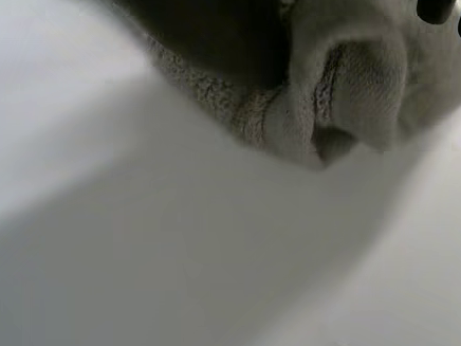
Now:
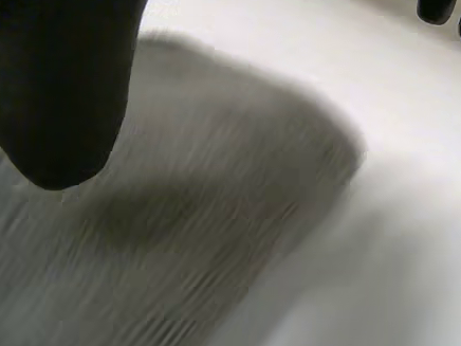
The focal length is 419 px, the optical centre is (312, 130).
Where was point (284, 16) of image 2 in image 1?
out of view
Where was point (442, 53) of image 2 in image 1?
out of view
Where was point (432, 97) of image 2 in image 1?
out of view
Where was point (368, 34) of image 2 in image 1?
out of view
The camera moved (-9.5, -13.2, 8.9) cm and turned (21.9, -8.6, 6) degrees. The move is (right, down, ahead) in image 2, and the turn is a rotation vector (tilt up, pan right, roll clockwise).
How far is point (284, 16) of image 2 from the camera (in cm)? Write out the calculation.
Match in image 1: out of view, so can't triangulate
Depth by eye: about 63.9 cm
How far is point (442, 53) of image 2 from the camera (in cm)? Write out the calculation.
Match in image 1: out of view, so can't triangulate
Depth by eye: about 64.8 cm
